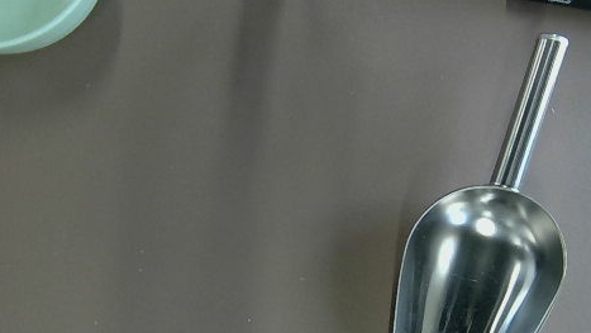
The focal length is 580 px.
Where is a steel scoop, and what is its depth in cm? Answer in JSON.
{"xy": [482, 269], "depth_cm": 36.7}
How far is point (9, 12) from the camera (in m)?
0.38
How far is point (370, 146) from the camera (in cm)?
39.2
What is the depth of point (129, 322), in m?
0.38
